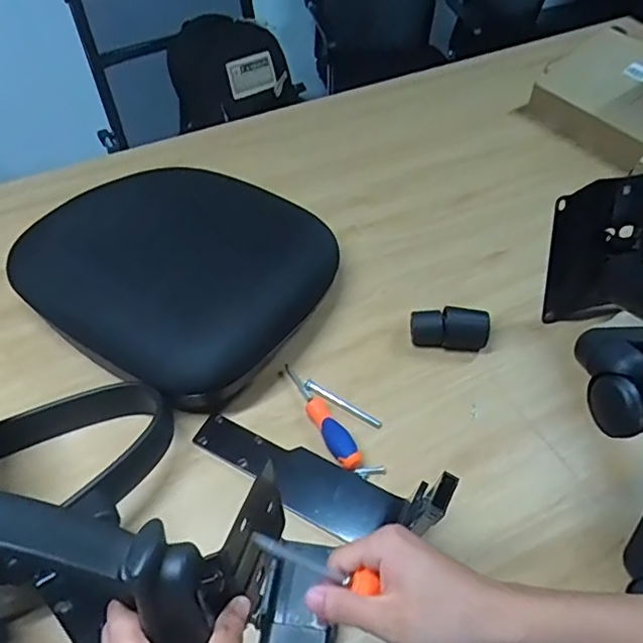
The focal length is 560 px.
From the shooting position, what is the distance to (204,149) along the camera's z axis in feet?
4.175

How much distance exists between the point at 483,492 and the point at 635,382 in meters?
0.330

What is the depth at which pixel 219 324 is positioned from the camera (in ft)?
2.902

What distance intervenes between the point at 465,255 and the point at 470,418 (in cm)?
32.7

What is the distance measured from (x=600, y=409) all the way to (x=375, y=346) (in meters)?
0.428

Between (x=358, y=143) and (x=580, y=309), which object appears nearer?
(x=580, y=309)

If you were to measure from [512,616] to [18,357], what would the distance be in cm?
77.0

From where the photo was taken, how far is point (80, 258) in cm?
88.0

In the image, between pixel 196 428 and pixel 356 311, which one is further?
pixel 356 311

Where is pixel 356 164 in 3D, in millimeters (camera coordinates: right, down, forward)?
(86, -387, 1388)

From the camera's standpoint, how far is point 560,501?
0.693 metres

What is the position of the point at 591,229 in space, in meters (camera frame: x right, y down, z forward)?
(0.381, -0.130, 0.793)

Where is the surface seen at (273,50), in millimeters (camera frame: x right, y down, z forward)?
(-125, -709, 1470)

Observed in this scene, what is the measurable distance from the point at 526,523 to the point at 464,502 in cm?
7.6

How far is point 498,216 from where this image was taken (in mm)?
1095

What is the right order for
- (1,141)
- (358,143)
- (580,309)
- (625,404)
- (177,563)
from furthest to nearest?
(1,141) → (358,143) → (580,309) → (625,404) → (177,563)

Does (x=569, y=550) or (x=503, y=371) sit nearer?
(x=569, y=550)

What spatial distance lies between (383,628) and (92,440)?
0.522 meters

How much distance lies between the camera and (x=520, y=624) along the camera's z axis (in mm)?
343

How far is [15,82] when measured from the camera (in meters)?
1.958

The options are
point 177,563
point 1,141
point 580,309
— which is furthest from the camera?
point 1,141

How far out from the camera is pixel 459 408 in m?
0.782

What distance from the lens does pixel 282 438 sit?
2.409 feet
